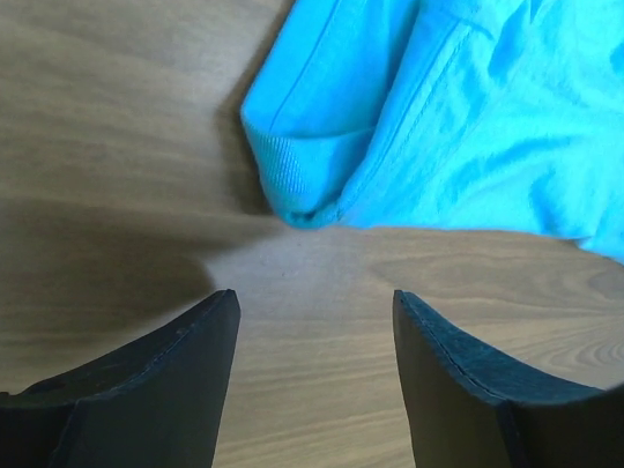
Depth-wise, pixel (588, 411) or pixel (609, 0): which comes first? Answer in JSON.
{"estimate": "pixel (588, 411)"}
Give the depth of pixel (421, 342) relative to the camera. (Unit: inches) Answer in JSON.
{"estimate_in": 3.8}
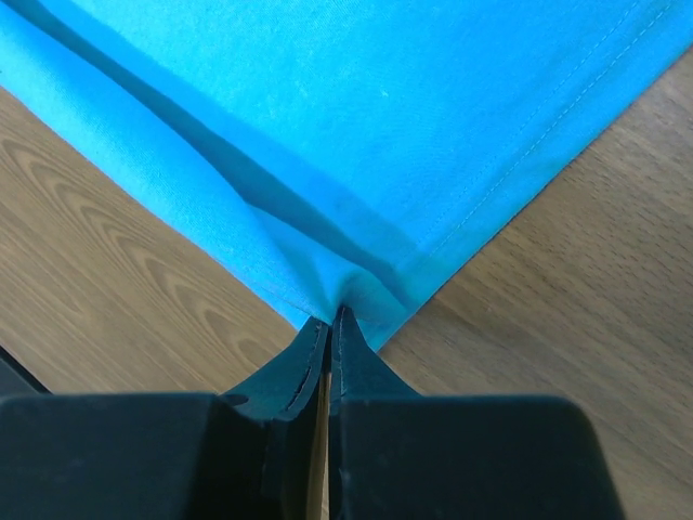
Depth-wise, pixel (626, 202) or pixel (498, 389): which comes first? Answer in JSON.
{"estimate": "pixel (626, 202)"}
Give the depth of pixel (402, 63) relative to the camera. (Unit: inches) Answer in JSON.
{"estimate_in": 5.1}
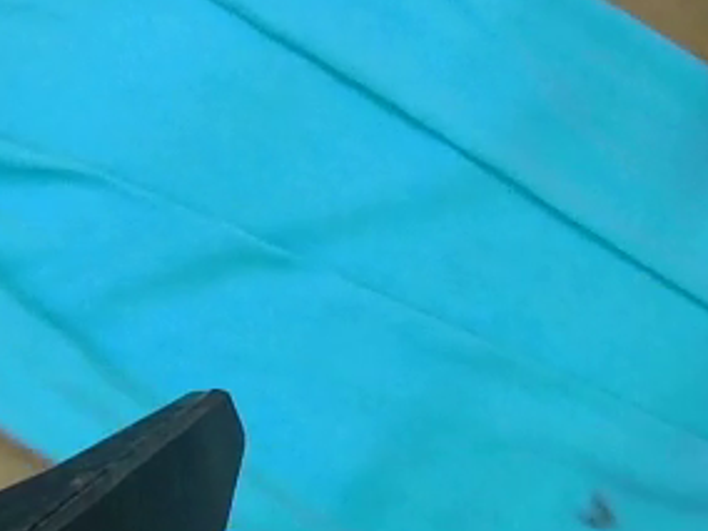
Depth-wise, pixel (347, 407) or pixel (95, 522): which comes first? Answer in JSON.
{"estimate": "pixel (95, 522)"}
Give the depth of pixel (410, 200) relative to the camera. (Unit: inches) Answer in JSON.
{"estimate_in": 13.4}
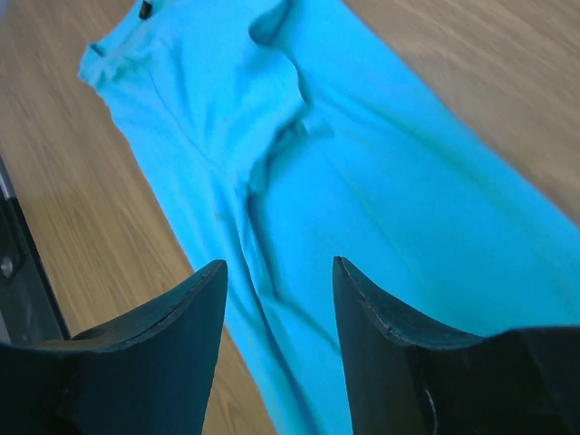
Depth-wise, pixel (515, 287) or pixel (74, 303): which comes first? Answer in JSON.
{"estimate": "pixel (515, 287)"}
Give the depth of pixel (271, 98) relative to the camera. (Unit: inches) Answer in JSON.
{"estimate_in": 10.0}
